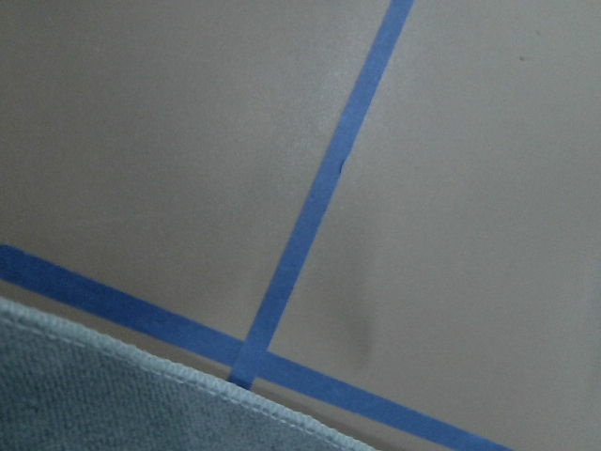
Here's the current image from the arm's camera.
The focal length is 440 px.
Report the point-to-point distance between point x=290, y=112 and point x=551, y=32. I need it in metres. 0.166
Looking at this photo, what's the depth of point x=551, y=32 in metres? 0.236
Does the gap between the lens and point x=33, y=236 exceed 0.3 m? No.
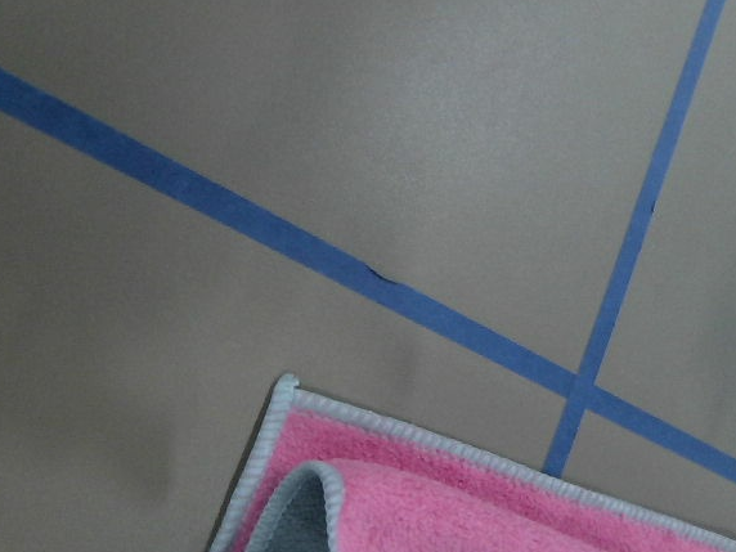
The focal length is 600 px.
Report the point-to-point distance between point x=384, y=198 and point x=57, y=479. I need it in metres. 0.129
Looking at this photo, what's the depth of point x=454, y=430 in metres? 0.214
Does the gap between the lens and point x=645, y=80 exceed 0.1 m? Yes.
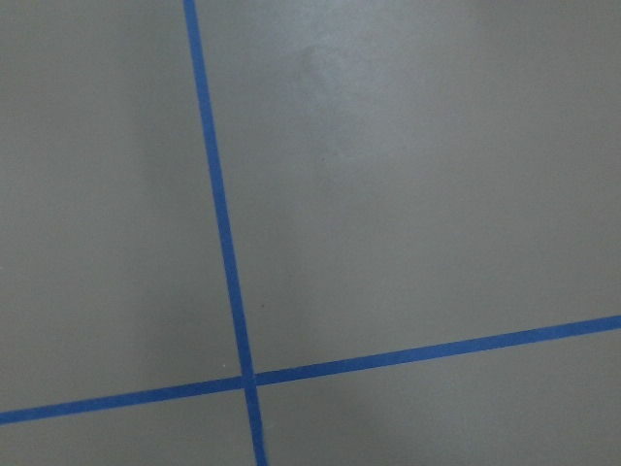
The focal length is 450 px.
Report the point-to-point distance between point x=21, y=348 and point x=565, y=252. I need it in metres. 0.447
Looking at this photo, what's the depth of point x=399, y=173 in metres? 0.363
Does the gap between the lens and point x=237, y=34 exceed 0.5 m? No.
